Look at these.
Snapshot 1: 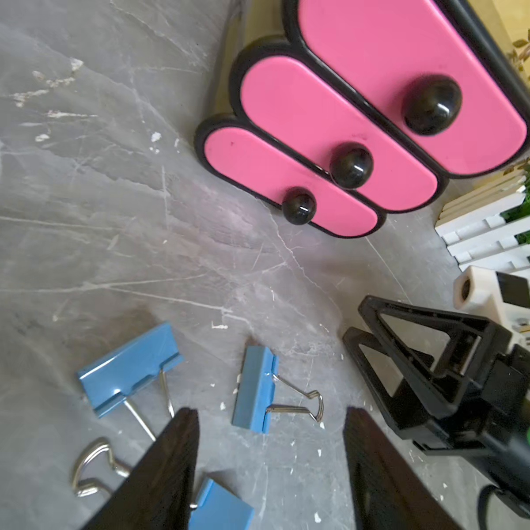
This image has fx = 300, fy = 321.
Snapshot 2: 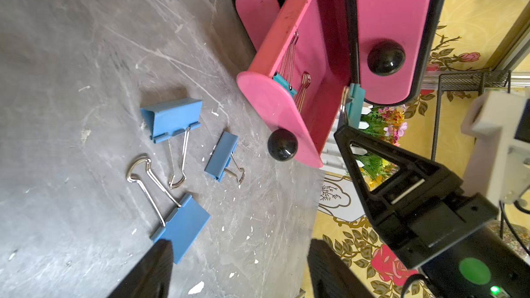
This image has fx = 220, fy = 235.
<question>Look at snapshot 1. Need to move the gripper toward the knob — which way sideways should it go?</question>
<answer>right</answer>
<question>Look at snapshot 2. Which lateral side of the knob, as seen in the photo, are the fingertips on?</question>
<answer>left</answer>
